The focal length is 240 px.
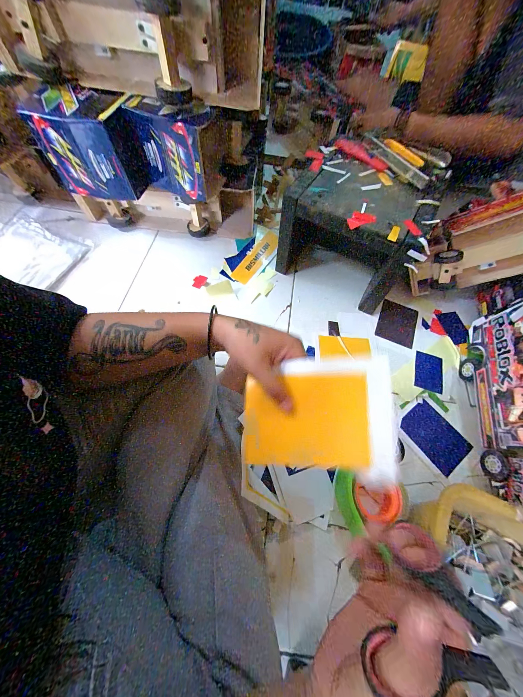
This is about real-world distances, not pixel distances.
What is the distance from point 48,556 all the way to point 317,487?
37.7 cm

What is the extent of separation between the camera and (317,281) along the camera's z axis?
611 millimetres

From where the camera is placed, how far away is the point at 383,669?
119 mm

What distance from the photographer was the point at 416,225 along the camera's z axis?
0.434m

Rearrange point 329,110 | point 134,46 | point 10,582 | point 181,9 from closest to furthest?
point 10,582 < point 181,9 < point 134,46 < point 329,110

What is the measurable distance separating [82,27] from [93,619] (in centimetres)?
87.5

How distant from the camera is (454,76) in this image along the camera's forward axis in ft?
1.835

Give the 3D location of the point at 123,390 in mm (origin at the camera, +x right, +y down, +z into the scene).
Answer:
(-210, 64, 359)

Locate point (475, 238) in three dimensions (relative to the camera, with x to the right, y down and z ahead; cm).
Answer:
(46.3, -23.7, 50.9)

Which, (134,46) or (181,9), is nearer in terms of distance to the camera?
(181,9)

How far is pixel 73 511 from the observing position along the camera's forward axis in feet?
0.989

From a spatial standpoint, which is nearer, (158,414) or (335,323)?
(158,414)

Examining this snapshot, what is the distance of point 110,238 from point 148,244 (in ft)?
0.315

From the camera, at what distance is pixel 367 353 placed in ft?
1.740

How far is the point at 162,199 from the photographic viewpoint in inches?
24.68

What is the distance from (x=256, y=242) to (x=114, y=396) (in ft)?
1.739

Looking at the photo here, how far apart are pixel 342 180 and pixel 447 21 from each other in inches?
21.59

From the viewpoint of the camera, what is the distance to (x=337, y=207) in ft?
1.451

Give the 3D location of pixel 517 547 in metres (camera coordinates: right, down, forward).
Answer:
(0.377, 0.293, 0.347)

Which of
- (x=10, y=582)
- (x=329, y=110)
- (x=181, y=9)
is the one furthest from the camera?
(x=329, y=110)

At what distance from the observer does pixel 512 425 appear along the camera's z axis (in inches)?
15.07

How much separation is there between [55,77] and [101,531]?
0.753 metres

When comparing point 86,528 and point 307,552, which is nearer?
point 86,528
